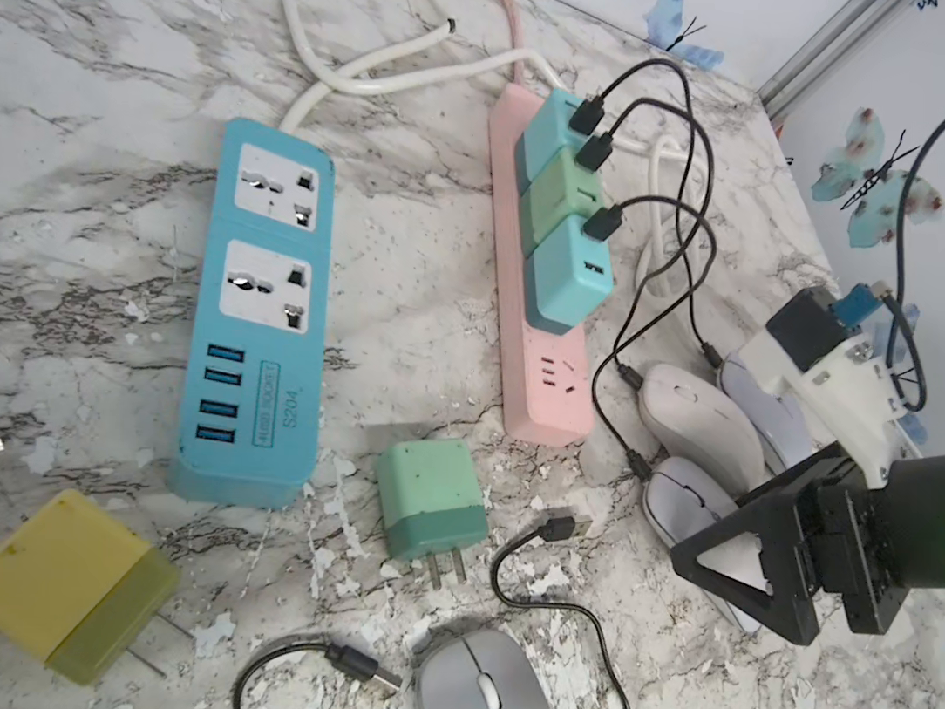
Q1. how big is the blue power strip at pixel [244, 460] lengthwise
[A] 4 centimetres
[B] 16 centimetres
[C] 8 centimetres
A1. B

Q2. Which is closer to the camera if you compare the white mouse at pixel [697, 424] and the pink power strip at pixel [547, 369]?
[A] the pink power strip
[B] the white mouse
A2. A

Q3. How far apart are the pink power strip at pixel [547, 369] and the blue power strip at pixel [244, 460] in real space, point to point?
[A] 30 centimetres
[B] 9 centimetres
[C] 16 centimetres
A3. C

